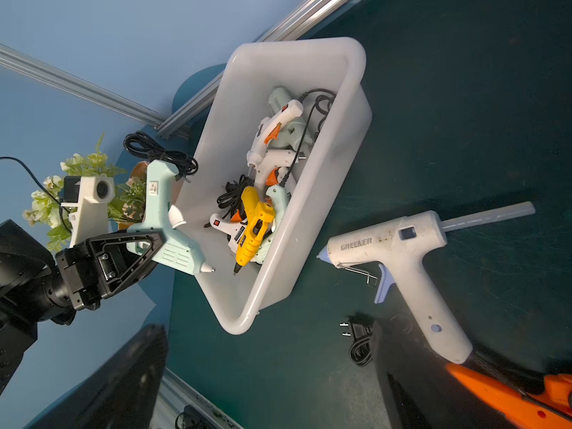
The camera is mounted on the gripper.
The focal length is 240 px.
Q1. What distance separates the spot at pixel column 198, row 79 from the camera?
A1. 61.3 cm

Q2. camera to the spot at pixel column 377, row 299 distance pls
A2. 33.0 cm

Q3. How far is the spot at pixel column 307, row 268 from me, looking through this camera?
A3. 42.0 cm

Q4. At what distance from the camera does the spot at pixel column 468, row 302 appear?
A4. 28.7 cm

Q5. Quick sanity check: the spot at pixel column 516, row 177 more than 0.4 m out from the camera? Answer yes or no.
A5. no

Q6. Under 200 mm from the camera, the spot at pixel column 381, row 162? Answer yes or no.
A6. no

